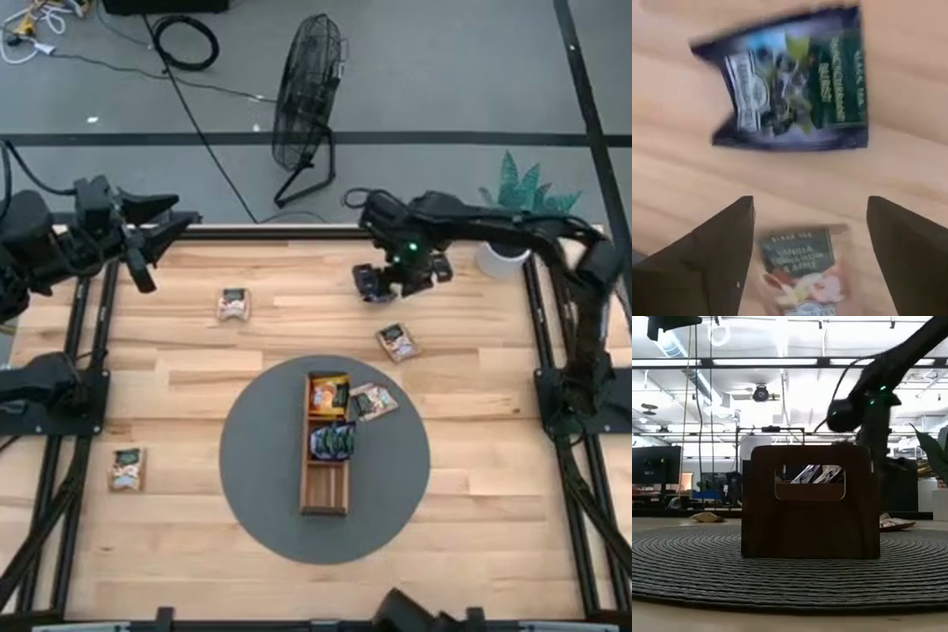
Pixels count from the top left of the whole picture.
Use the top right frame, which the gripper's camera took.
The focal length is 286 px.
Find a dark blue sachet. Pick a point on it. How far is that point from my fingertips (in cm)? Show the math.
Where the fingertips would meet: pixel (814, 208), depth ≈ 10.9 cm
Dark blue sachet: pixel (794, 81), depth ≈ 12.5 cm
Forward = object depth - fingertip depth = 12.5 - 10.9 = 1.6 cm
Right of the fingertips ≈ -0.7 cm
Down from the fingertips ≈ -5.3 cm
Straight-line distance = √(forward² + right² + down²) = √(1.6² + (-0.7)² + (-5.3)²) = 5.6 cm
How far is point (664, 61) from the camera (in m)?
0.15
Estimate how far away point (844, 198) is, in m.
0.16
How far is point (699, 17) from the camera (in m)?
0.14
